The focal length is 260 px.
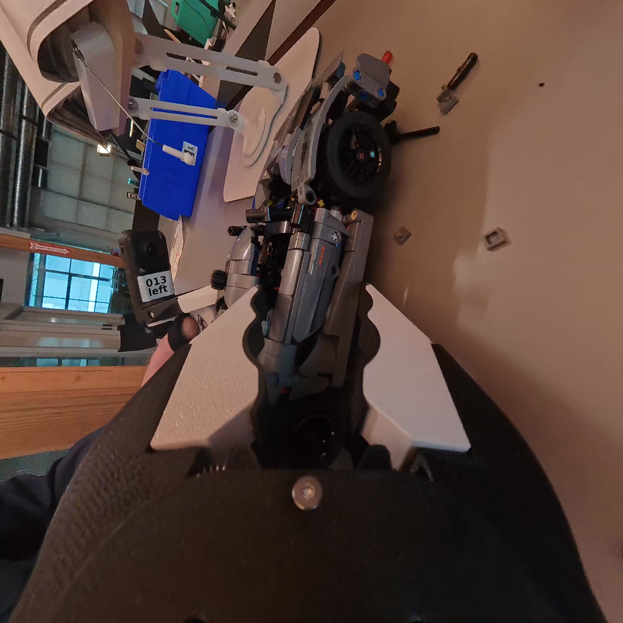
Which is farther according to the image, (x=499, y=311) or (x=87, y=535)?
(x=499, y=311)

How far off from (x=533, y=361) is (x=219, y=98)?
717 millimetres

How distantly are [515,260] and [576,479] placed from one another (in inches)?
3.46

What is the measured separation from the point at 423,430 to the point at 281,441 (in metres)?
0.095

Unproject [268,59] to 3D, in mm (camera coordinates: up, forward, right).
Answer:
(359, 373, -62)

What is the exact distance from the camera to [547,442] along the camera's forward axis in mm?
104

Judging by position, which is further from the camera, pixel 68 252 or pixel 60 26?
pixel 68 252

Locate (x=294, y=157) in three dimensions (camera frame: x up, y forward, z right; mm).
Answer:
(87, 147, -10)

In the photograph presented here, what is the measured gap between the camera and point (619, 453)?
89 millimetres

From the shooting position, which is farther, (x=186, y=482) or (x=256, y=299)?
(x=256, y=299)

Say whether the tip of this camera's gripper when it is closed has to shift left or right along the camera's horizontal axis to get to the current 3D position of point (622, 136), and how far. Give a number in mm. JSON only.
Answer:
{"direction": "right", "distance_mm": 114}

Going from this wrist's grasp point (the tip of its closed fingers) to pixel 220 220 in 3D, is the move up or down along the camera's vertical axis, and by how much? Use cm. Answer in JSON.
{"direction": "up", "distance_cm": 14.7}

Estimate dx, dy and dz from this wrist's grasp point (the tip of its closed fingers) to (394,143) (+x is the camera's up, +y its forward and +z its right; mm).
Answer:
(101, 28, 57)

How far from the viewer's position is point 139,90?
339.7 centimetres

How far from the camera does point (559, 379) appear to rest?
0.338 feet

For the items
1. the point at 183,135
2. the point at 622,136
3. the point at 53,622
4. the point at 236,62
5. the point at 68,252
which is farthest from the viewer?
the point at 68,252

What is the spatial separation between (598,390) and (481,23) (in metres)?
0.192

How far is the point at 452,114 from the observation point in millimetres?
149

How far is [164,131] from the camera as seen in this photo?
1.801 ft

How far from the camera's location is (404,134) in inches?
6.63

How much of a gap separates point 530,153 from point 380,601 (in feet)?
0.542

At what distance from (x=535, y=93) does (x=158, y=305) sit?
0.942ft

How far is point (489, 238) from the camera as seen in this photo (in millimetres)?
127

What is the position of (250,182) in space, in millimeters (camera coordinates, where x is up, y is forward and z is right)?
(180, 364, -85)

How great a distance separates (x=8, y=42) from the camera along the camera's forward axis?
0.781 feet

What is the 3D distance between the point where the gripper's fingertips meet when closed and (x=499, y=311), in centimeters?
9.3

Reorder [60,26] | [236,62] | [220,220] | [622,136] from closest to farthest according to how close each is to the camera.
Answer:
[622,136] → [60,26] → [236,62] → [220,220]
